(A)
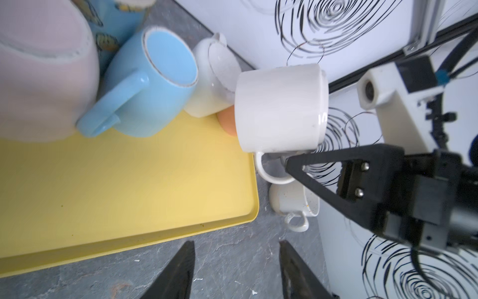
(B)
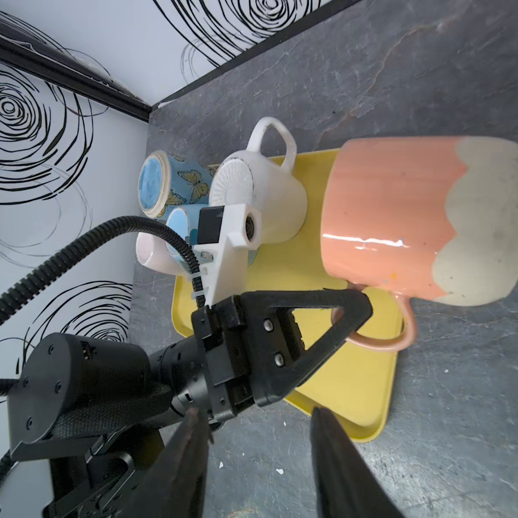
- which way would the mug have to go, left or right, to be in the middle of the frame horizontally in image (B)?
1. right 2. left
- 2. left
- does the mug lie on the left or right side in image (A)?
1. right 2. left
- 2. left
